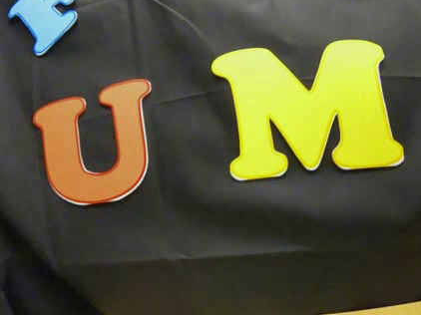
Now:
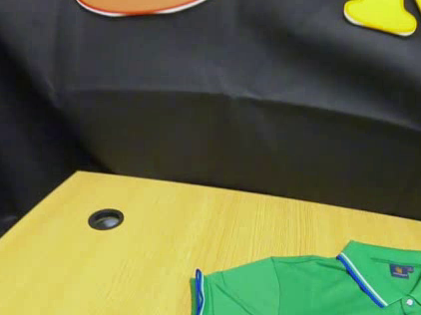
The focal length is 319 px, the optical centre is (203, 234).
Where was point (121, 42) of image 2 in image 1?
[92, 226]
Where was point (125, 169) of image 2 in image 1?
out of view
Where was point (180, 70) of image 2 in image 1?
[134, 244]
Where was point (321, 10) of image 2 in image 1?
[216, 176]
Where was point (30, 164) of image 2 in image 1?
[50, 314]
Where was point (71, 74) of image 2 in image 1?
[65, 250]
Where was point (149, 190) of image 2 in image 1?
out of view
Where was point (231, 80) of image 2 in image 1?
[169, 246]
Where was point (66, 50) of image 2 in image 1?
[57, 232]
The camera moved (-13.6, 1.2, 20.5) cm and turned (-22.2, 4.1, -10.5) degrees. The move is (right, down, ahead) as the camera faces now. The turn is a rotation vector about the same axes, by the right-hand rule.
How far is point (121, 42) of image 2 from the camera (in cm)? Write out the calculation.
Same point in image 1: (92, 226)
Lens distortion: too large to triangulate
Depth ≈ 38.4 cm
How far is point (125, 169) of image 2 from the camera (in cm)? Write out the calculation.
Same point in image 1: out of view, so can't triangulate
Depth ≈ 52.7 cm
